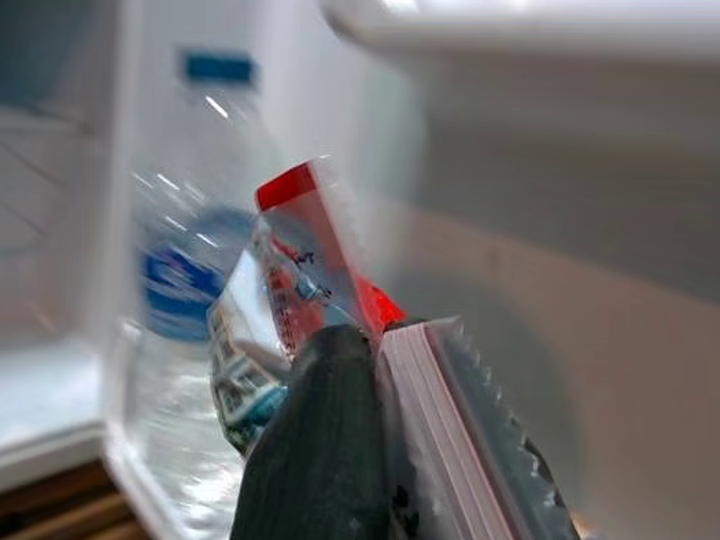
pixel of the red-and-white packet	307,267
